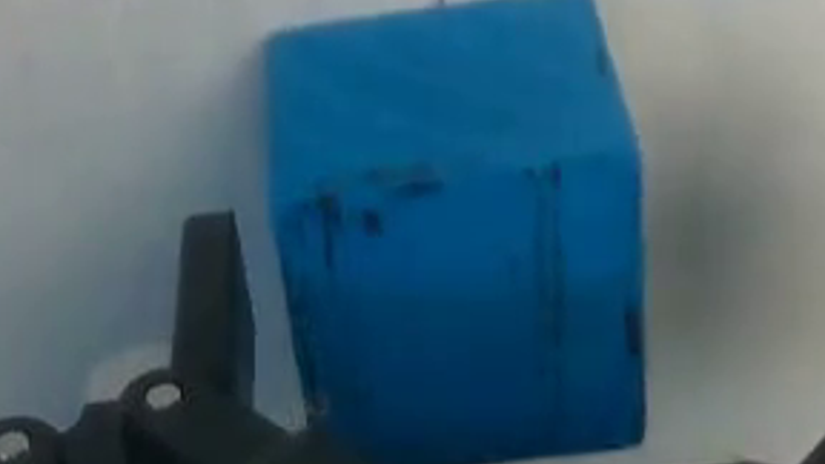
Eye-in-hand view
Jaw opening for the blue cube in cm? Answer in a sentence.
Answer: A gripper closing on the blue cube needs an opening of about 4.8 centimetres.
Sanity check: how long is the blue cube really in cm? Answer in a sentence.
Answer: The object referred to as the blue cube is roughly 6.8 centimetres long.
